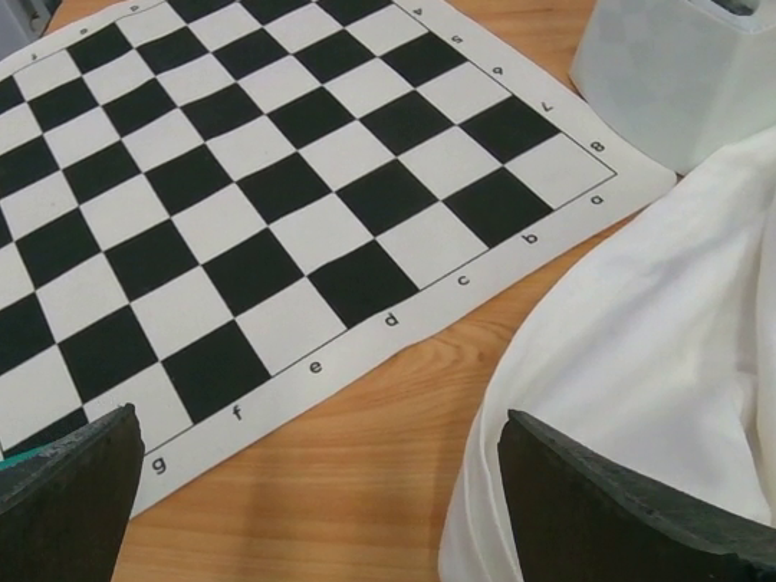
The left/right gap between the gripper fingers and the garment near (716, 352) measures 6 inches to the right.
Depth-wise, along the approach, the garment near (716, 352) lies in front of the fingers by 2 inches.
